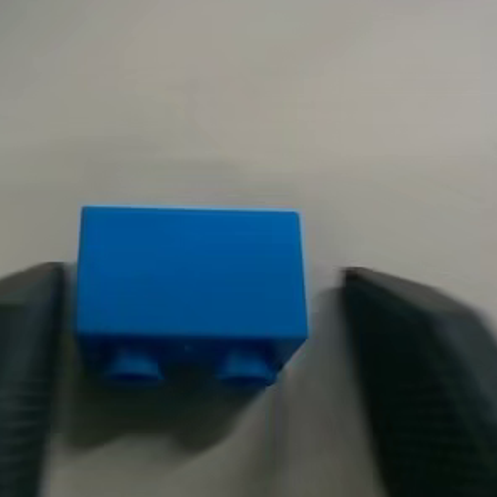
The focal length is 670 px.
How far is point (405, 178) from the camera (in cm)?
10.9
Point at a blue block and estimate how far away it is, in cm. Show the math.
Location: (182, 287)
Edges: (78, 295), (304, 298)
Size in pixels = √((304 - 78)² + (298 - 295)²) = 226 px
True size ≈ 2.9 cm
Depth = focal length · true size / size in pixels = 670 · 2.9 / 226 = 8.6 cm
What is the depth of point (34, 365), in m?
0.079
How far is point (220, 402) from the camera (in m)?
0.099
